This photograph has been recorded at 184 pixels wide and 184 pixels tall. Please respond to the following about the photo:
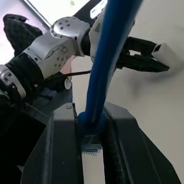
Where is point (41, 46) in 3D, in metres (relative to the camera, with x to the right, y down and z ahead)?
(-0.082, -0.074, 0.409)

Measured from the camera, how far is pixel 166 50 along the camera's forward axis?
0.392m

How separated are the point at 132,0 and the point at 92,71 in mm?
22

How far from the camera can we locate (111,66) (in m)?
0.066

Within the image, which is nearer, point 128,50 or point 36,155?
point 36,155

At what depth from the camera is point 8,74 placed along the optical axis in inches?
14.75

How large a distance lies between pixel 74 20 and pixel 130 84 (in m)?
0.143

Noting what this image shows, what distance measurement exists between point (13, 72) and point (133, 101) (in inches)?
7.43

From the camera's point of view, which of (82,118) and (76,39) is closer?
(82,118)

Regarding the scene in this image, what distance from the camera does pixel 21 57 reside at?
0.400m

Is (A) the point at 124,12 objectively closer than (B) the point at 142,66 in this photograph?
Yes

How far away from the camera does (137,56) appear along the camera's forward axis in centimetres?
39.6

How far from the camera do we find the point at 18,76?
38.2 centimetres

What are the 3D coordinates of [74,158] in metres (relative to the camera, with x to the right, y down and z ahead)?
(-0.004, 0.017, 0.064)

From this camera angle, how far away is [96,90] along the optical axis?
73 mm

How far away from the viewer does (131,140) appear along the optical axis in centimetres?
7.1
